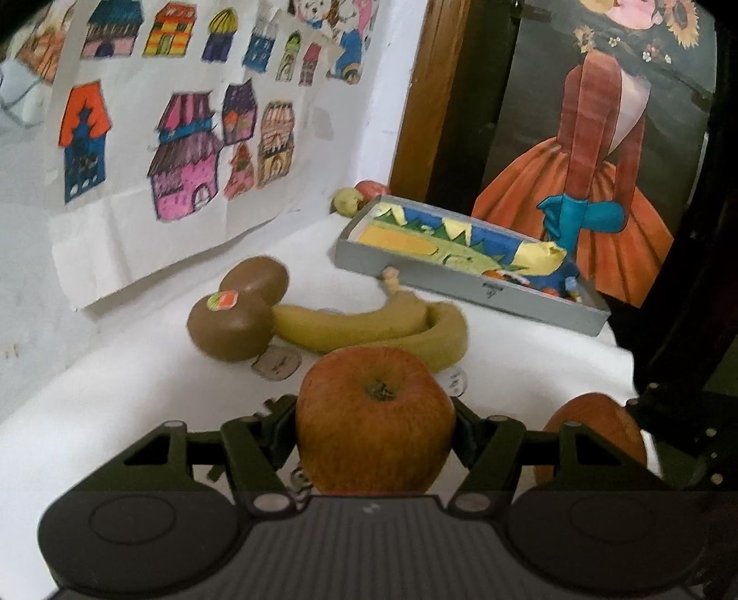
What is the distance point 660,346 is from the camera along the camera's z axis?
2.657 ft

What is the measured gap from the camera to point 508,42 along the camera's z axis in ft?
1.87

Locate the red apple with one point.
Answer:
[598,414]

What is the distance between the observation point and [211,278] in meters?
0.33

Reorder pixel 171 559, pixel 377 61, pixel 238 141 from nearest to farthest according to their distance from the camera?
pixel 171 559
pixel 238 141
pixel 377 61

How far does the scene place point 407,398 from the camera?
4.37 inches

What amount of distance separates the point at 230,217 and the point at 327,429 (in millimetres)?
287

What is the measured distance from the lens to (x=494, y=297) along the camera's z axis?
0.38 meters

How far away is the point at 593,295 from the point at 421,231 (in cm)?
29.7

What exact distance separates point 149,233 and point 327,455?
236mm

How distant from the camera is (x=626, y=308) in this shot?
816 mm

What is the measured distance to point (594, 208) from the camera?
716mm

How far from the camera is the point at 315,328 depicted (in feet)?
0.84

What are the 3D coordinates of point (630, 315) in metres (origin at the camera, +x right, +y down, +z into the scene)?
(0.779, -0.016, 0.820)

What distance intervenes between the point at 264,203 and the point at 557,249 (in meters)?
0.49

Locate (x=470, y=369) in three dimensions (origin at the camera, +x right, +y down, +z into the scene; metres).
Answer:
(0.085, 0.043, 0.289)

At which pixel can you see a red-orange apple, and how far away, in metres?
(375, 397), 0.111 metres

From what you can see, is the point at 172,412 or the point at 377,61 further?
the point at 377,61

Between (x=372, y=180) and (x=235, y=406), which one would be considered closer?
(x=235, y=406)
